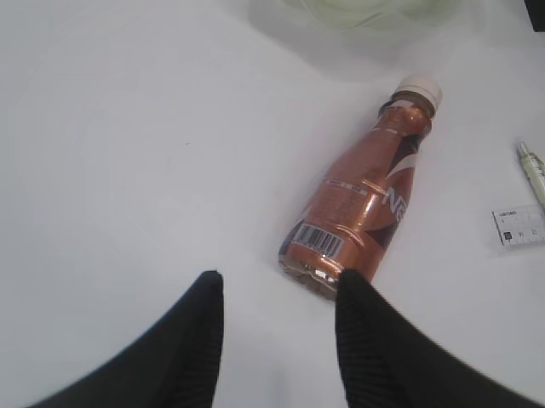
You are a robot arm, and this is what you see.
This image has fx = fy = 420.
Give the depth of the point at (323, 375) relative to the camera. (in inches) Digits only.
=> 10.4
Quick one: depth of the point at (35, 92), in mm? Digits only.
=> 313
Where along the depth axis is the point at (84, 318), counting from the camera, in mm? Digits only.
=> 265
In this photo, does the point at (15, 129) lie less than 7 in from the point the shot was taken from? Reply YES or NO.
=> NO.
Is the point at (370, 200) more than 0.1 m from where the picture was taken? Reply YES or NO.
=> YES.
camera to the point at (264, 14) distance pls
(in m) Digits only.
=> 0.351
